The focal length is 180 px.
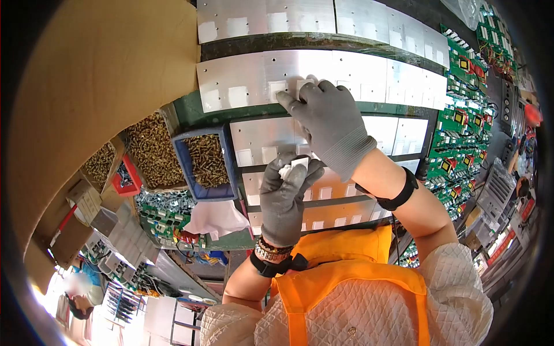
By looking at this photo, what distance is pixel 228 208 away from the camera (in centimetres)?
41.0

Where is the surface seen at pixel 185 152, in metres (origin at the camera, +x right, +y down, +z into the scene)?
(-0.169, -0.026, 0.294)

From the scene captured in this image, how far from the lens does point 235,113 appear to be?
29.5 centimetres

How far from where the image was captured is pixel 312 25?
205 mm

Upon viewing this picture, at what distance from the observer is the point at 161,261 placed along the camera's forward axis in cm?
59.2

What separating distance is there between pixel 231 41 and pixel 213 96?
99 mm

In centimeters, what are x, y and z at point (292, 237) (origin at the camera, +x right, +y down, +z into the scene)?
(2.4, 11.2, 26.5)

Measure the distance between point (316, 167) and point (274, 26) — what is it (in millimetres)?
233

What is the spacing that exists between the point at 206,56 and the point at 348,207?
439 mm

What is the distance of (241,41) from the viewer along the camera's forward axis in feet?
0.763

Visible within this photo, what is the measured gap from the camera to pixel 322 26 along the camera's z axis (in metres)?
0.204

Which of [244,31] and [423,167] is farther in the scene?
[423,167]

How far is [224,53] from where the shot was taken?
24.0cm

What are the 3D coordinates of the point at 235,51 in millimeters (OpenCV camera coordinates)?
(-67, -189, 240)

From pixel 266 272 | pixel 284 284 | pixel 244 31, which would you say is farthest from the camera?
pixel 266 272

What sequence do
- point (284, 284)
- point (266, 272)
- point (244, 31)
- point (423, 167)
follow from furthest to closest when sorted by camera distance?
1. point (423, 167)
2. point (266, 272)
3. point (284, 284)
4. point (244, 31)

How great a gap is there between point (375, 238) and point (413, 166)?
0.699ft

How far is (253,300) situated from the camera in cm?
29.2

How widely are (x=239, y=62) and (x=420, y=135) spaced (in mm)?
400

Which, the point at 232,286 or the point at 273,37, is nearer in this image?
the point at 273,37

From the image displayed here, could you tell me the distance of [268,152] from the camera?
0.311 metres

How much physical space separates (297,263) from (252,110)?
11.48 inches

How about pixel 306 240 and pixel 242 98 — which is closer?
pixel 242 98
